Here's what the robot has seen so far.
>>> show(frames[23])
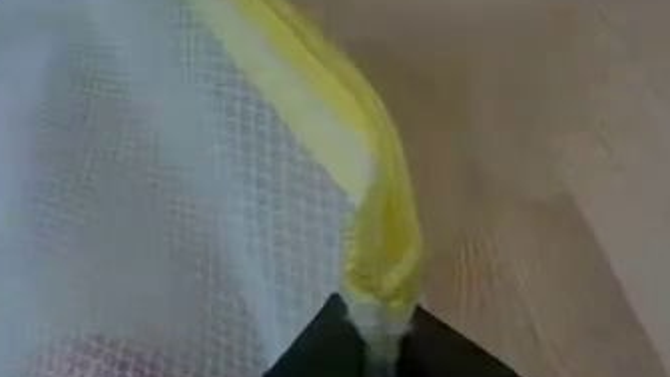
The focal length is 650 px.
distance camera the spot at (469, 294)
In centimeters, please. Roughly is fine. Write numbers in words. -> seventeen centimetres
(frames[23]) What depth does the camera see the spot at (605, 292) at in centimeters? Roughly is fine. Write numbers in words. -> fifteen centimetres
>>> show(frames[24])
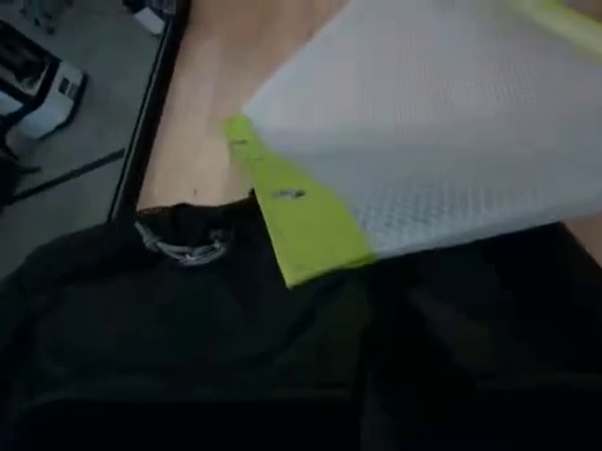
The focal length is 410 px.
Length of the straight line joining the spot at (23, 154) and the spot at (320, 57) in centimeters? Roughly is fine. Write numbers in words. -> three hundred eighty centimetres
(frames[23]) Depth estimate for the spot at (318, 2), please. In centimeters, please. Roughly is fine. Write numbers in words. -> twenty-four centimetres
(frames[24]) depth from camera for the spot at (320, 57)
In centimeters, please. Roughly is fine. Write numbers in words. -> thirty-eight centimetres
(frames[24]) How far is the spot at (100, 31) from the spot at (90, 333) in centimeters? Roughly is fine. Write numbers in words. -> four hundred five centimetres
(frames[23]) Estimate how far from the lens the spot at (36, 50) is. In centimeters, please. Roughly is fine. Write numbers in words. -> twenty-five centimetres
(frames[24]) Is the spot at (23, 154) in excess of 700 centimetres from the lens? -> no
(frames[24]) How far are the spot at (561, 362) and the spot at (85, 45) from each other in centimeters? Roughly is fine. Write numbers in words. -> four hundred thirty-three centimetres
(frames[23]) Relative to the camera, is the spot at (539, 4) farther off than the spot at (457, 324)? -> yes
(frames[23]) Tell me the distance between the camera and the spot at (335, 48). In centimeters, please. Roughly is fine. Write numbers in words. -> twenty-two centimetres
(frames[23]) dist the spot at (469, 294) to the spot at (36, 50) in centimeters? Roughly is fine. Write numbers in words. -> nineteen centimetres
